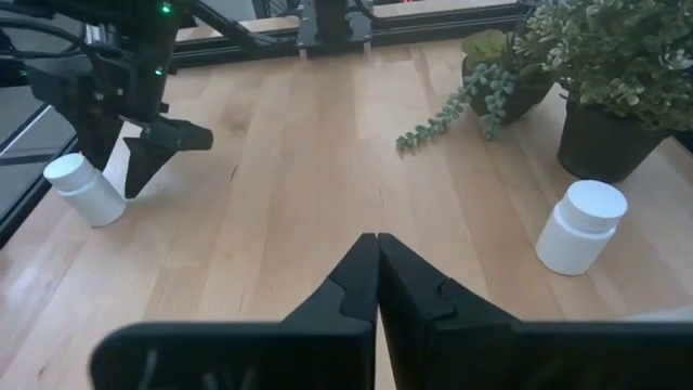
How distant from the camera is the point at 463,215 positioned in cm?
32.9

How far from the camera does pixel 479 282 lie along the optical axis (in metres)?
0.28

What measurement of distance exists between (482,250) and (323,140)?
0.22 meters

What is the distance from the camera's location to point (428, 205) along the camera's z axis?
1.120 feet

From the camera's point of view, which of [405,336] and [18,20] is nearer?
[405,336]

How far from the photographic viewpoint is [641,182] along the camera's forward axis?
332mm

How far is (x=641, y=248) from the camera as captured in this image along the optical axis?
0.28m

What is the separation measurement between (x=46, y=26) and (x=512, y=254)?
1.350 feet

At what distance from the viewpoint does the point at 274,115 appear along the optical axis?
1.566 ft

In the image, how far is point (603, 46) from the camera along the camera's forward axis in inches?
8.90

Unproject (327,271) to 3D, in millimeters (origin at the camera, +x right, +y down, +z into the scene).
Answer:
(-16, 65, 303)

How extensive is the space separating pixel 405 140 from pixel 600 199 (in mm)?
204

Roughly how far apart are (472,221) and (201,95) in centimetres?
43.6

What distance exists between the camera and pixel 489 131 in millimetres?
386

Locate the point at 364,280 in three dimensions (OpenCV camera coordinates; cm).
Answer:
(0.4, 1.7, 7.3)

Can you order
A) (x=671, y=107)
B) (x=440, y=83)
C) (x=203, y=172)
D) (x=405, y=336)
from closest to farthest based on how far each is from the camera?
1. (x=405, y=336)
2. (x=671, y=107)
3. (x=203, y=172)
4. (x=440, y=83)

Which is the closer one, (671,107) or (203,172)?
(671,107)
